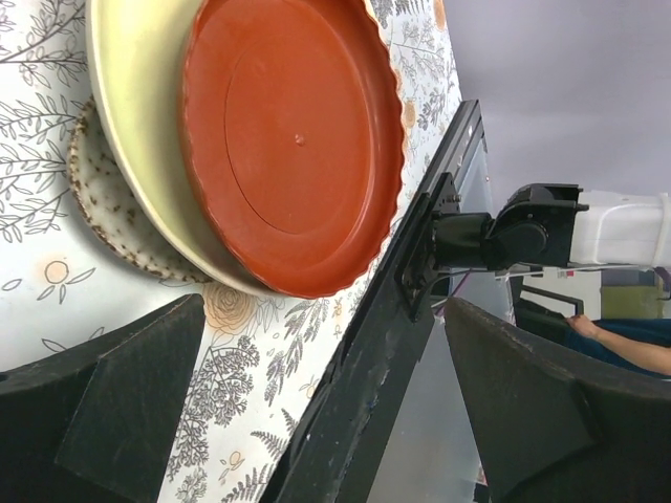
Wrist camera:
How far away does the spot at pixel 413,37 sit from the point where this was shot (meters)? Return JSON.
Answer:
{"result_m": 0.437}
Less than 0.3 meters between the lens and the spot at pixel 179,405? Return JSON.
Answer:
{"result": true}
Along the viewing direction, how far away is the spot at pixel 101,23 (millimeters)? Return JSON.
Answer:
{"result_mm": 139}
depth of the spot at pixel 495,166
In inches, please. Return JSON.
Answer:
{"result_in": 27.6}
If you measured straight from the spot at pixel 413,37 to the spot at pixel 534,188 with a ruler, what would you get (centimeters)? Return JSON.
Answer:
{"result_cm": 20.4}
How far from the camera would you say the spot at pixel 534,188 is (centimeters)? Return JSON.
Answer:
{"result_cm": 40.8}
